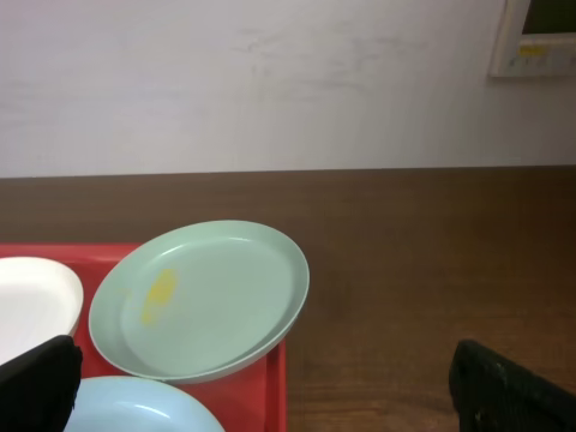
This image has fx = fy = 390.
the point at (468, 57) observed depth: 57.3cm
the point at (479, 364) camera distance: 8.6cm
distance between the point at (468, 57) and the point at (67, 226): 59.7cm
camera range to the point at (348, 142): 62.3cm
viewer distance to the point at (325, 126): 60.6cm
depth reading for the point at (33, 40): 51.3cm
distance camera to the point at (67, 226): 47.2cm
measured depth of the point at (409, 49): 56.2cm
